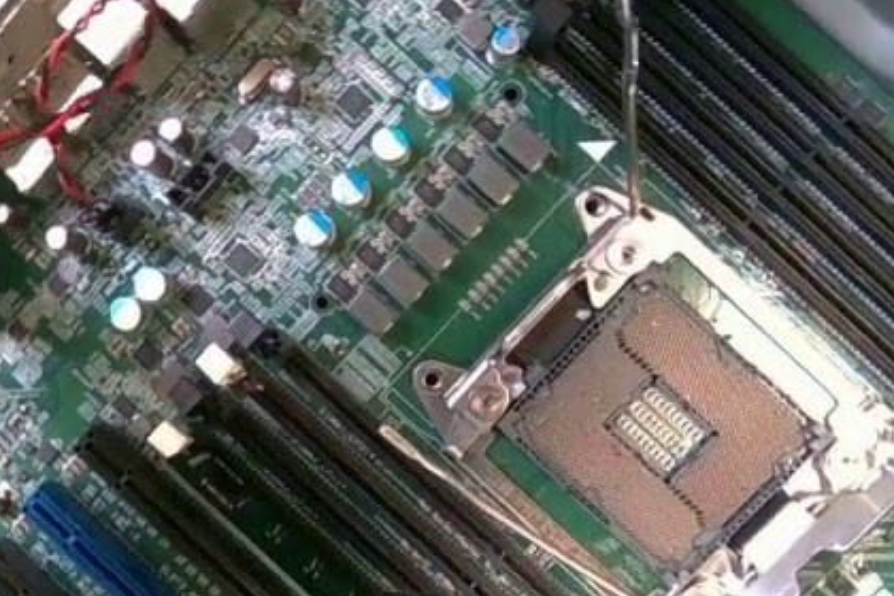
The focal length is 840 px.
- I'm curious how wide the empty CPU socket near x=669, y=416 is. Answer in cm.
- It measures about 5.8 cm.
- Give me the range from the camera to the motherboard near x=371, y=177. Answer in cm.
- About 20.0 cm from the camera.
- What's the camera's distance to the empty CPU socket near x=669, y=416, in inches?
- Estimated at 7.8 in.
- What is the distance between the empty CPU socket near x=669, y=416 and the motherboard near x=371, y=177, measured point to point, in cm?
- Estimated: 9.0 cm.
